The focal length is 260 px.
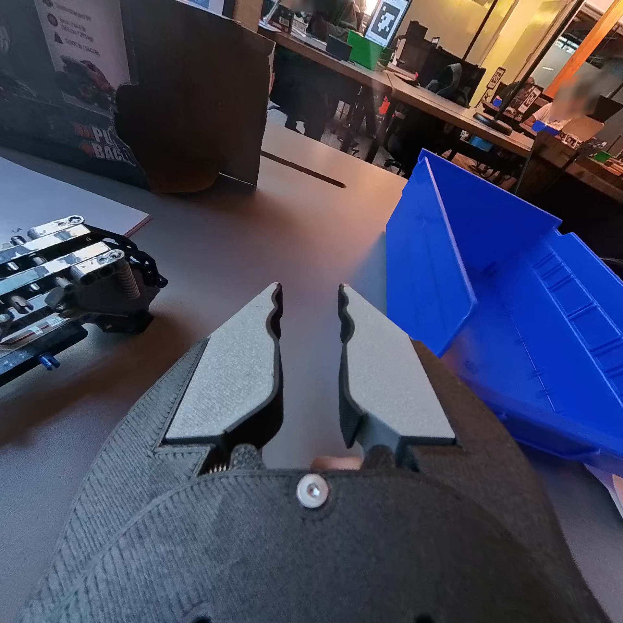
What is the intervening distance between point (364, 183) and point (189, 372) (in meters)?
0.49

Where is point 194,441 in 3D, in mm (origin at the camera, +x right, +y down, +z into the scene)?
(-28, 31, 62)

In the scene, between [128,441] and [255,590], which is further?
[128,441]

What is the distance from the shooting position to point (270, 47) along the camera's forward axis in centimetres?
23.3

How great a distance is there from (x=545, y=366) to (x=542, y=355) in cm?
1.4

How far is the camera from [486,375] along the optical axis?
0.844ft

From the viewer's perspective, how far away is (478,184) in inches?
12.89

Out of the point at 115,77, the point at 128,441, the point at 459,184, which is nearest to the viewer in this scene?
the point at 128,441

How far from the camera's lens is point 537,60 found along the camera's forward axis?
1489 millimetres

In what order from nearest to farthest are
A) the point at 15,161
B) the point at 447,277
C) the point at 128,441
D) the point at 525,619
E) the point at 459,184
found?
the point at 525,619
the point at 128,441
the point at 447,277
the point at 15,161
the point at 459,184

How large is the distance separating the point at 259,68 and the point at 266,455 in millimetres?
318

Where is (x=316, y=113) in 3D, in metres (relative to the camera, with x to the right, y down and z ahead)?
(0.032, -1.278, 1.683)

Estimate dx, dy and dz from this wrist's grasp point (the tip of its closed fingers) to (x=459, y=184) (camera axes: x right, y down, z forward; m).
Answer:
(0.187, -0.147, 0.177)

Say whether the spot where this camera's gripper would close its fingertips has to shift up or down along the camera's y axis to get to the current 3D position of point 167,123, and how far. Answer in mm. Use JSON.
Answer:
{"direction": "up", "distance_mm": 158}

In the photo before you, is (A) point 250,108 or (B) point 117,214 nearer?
(B) point 117,214

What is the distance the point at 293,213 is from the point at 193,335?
0.700ft

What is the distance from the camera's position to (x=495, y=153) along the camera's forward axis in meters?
1.65

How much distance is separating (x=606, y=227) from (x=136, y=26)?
9.416ft

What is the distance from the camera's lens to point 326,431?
0.568 feet

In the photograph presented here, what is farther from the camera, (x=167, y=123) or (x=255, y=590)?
(x=167, y=123)

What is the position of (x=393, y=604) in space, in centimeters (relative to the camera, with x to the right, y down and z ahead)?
(1.2, 4.2, 3.8)

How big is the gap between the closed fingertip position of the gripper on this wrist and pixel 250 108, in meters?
0.22

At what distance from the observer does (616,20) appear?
11.781 ft

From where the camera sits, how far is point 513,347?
0.989ft

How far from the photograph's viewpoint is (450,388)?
2.98 inches

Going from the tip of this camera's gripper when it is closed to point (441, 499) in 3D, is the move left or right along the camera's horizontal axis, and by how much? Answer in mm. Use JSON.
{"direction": "right", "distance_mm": 25}

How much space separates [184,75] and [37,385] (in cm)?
25.2
